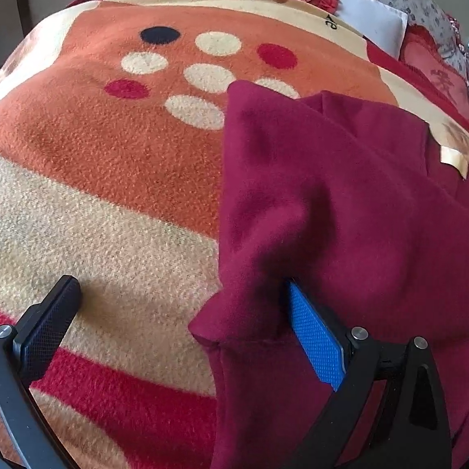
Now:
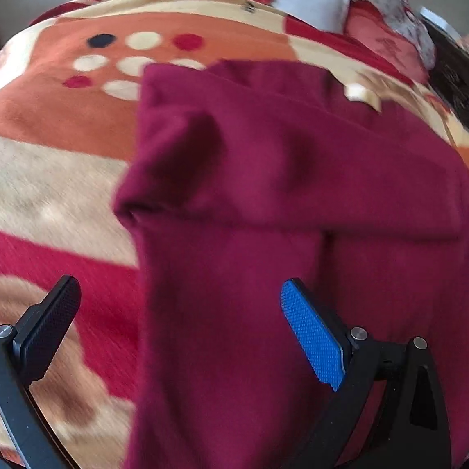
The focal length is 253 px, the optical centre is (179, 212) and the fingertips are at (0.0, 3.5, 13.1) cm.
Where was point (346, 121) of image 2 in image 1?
[443, 194]
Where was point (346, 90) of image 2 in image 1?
[442, 152]
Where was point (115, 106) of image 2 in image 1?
[183, 136]
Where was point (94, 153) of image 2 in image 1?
[152, 215]
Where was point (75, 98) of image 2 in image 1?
[123, 114]
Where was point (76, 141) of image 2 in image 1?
[125, 189]
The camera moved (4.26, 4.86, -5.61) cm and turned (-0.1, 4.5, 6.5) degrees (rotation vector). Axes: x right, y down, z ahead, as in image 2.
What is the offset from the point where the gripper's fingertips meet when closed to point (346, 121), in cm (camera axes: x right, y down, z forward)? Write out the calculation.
Match in image 1: (443, 194)
Lens distortion: too large to triangulate
Depth ≈ 19.2 cm
Right of the camera ≈ 16.0 cm
Down from the camera ≈ -8.7 cm
From the fingertips = (right, down, depth) − fingertips = (16.0, -8.7, 19.2) − (0.0, 3.5, 13.1) = (16.0, -12.2, 6.1) cm
Is that point where the fingertips would close? no
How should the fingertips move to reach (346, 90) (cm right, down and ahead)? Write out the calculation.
Match in image 1: (442, 152)
Lens distortion: too large to triangulate
Depth ≈ 20.5 cm
Right of the camera ≈ 18.0 cm
Down from the camera ≈ -13.2 cm
From the fingertips = (right, down, depth) − fingertips = (18.0, -13.2, 20.5) − (0.0, 3.5, 13.1) = (18.0, -16.7, 7.4) cm
Is that point where the fingertips would close? no
